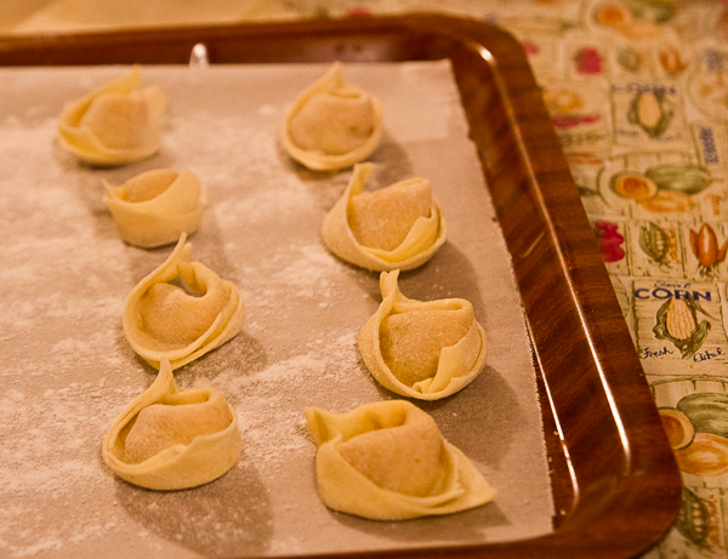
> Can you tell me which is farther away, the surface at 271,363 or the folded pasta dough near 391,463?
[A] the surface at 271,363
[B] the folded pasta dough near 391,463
[A] the surface at 271,363
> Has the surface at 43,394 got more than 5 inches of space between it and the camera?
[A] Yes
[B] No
[A] Yes
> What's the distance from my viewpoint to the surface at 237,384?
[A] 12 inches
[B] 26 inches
[A] 12 inches
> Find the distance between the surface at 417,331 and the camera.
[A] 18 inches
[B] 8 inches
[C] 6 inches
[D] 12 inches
[D] 12 inches
